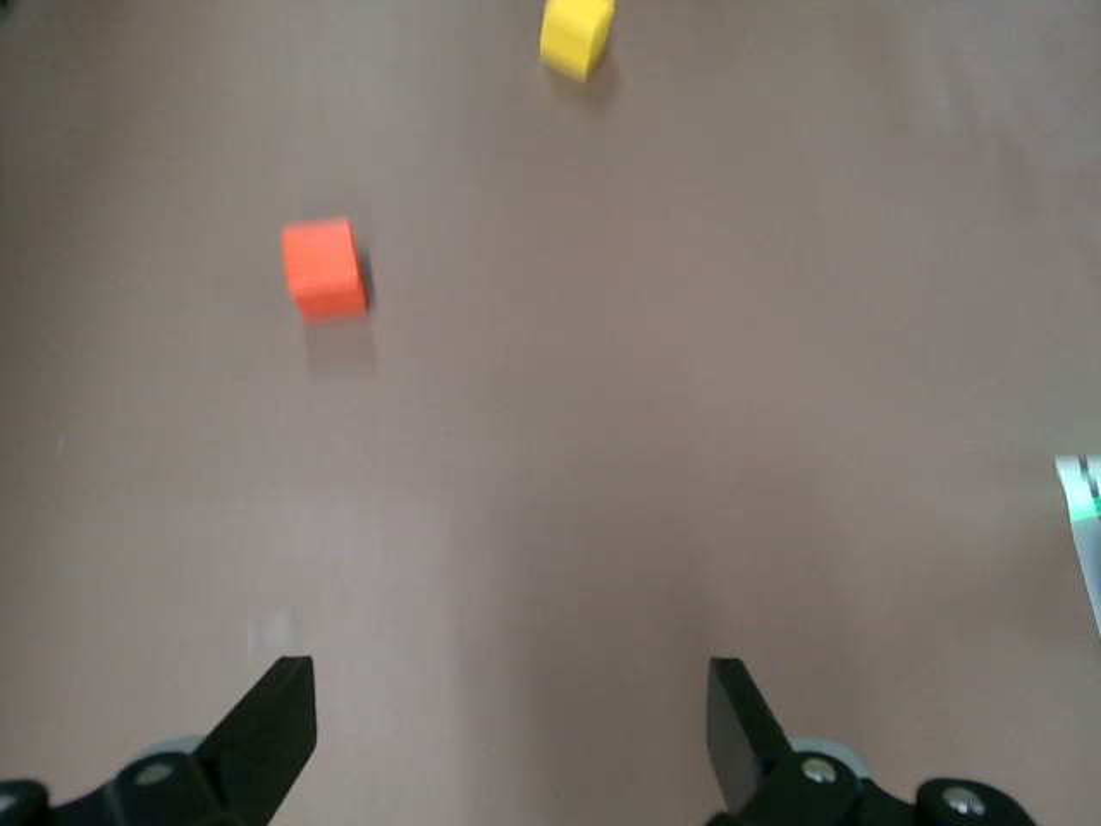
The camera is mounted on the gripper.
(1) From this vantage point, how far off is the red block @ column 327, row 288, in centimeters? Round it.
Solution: ~48 cm.
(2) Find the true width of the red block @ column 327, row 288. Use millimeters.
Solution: ~51 mm.
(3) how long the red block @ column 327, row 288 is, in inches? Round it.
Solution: ~3 in.
